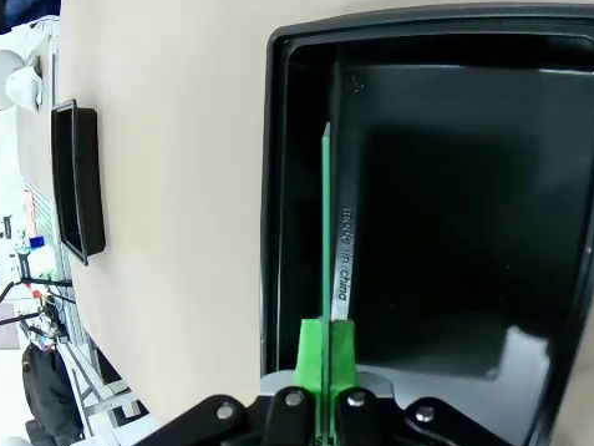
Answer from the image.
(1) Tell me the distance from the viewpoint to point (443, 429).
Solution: Roughly 0.092 meters
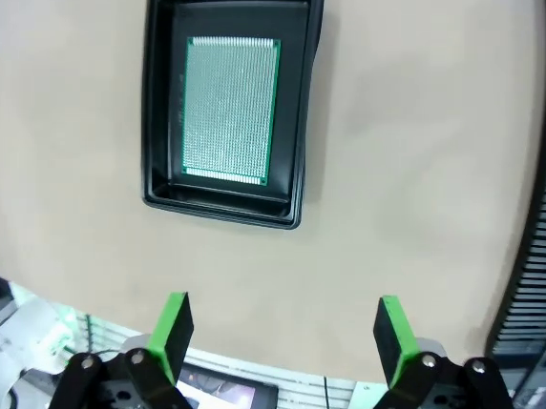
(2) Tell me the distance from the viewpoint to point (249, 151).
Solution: Roughly 0.281 meters
